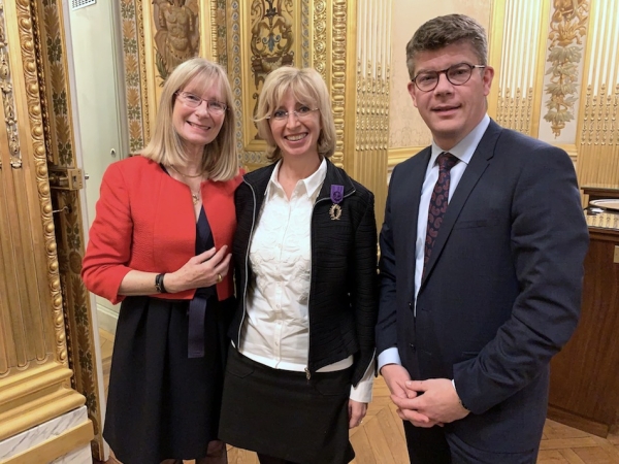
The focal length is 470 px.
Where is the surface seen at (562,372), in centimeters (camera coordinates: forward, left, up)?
(272, -146, -81)

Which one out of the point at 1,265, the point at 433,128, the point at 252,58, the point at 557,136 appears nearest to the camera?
the point at 433,128

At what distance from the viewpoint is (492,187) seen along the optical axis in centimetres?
112

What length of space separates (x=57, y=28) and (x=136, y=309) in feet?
4.38

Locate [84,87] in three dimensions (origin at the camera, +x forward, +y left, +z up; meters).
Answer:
(3.63, 1.73, 1.11)

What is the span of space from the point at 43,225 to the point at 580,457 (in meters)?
2.83

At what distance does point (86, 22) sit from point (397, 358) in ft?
11.3

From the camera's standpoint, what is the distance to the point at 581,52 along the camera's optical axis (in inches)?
226

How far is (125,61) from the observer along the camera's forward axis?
11.1ft

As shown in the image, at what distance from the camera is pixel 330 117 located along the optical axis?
1535 mm

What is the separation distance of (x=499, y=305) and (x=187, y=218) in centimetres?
96

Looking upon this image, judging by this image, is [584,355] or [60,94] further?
[584,355]

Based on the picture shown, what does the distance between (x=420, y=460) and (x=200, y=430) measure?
0.73 metres

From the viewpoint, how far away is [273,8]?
3084mm

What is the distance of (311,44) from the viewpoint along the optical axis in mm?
2941

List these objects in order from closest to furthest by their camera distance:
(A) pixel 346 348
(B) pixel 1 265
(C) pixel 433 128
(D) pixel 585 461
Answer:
(C) pixel 433 128
(A) pixel 346 348
(B) pixel 1 265
(D) pixel 585 461

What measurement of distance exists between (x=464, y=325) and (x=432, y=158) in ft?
1.53

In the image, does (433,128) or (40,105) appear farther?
(40,105)

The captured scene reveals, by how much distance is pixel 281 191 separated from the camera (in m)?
1.52

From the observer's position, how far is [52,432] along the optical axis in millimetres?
2027

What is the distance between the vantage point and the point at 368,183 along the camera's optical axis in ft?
10.7

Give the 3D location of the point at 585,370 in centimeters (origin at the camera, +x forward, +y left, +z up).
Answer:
(264, -154, -78)

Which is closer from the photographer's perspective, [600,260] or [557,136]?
[600,260]
